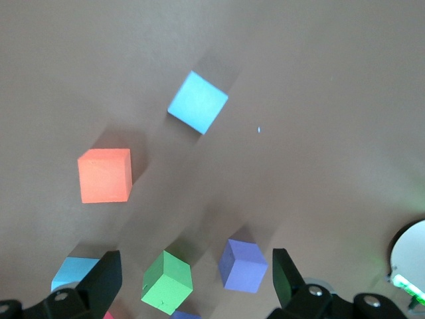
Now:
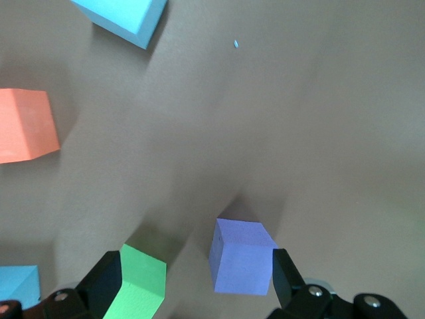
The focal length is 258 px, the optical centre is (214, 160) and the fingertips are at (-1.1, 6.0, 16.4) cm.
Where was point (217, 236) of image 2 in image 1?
[228, 251]
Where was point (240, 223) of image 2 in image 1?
[244, 243]
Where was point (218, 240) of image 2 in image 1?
[229, 255]
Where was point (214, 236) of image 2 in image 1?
[225, 251]
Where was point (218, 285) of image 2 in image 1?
[227, 284]
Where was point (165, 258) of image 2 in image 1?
[189, 262]
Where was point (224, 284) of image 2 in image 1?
[231, 284]
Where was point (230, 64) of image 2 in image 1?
[253, 142]
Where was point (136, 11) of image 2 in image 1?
[208, 121]
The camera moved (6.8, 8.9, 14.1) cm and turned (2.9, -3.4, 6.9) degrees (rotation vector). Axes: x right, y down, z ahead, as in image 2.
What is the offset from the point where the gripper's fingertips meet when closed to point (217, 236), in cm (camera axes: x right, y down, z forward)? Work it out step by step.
Match in image 1: (228, 251)
Lens distortion: small
Without the rotation = (228, 251) rotated by (-2.9, 3.4, -6.9) degrees = (256, 263)
Parallax in x = 256 - 217 = 39 px
Pixels from centre = 256 - 214 = 42 px
Depth = (focal length * move right - pixels from centre * move ahead) / parallax = (258 * 6.8 - 42 * 14.1) / 39 = (1754.4 - 592.2) / 39 = 1162.2 / 39 = 29.8 cm
Right of the camera = (x - centre x) * depth / focal length = (217 - 214) * 29.8 / 258 = 0.3 cm
Down from the camera = (y - centre y) * depth / focal length = (236 - 160) * 29.8 / 258 = 8.8 cm
Offset = (right, down, depth) - fingertips = (0.3, 8.8, 29.8) - (-1.1, 6.0, 16.4) = (1.4, 2.8, 13.4) cm
Between the fingers? no
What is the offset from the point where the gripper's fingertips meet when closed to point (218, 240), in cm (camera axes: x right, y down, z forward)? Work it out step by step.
Match in image 1: (229, 255)
Lens distortion: small
Without the rotation = (229, 255) rotated by (-2.9, 3.4, -6.9) degrees = (257, 267)
Parallax in x = 257 - 218 = 39 px
Pixels from centre = 257 - 214 = 43 px
Depth = (focal length * move right - pixels from centre * move ahead) / parallax = (258 * 6.8 - 43 * 14.1) / 39 = (1754.4 - 606.3) / 39 = 1148.1 / 39 = 29.4 cm
Right of the camera = (x - centre x) * depth / focal length = (218 - 214) * 29.4 / 258 = 0.5 cm
Down from the camera = (y - centre y) * depth / focal length = (240 - 160) * 29.4 / 258 = 9.1 cm
Offset = (right, down, depth) - fingertips = (0.5, 9.1, 29.4) - (-1.1, 6.0, 16.4) = (1.6, 3.1, 13.0) cm
Between the fingers? no
